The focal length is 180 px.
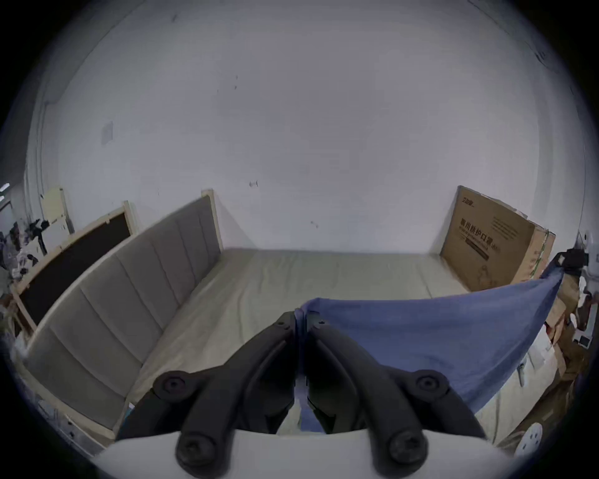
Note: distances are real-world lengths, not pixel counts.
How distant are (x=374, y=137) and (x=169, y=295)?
3.834 ft

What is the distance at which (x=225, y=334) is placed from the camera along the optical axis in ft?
1.749

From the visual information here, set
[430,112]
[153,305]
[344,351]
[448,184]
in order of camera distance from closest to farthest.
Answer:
[344,351]
[153,305]
[430,112]
[448,184]

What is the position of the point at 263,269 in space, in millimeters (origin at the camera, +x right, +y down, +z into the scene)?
(-185, 148, 884)

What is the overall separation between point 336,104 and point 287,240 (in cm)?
78.6

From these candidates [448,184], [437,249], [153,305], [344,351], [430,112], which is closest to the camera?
[344,351]

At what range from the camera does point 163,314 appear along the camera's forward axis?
0.517 metres

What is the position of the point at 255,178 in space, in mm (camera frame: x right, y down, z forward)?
(-237, -328, 882)

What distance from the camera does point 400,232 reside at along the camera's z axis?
0.963 metres

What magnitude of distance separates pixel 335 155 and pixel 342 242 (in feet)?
1.602

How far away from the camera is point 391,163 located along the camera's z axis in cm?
79.1

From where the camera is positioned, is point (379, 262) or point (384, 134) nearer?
point (384, 134)

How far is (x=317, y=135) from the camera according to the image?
762 millimetres

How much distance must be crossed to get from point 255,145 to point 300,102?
31.2 centimetres

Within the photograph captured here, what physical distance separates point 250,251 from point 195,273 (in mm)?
371

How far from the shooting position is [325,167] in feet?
2.743

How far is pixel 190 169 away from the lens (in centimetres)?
86.7

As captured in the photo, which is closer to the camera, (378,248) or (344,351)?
(344,351)

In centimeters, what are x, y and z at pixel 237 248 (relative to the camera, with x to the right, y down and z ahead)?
(-39.4, 5.1, 107.4)

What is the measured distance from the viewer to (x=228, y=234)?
1.049 metres

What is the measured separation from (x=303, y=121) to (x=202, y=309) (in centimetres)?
96.0

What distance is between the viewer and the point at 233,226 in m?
1.024
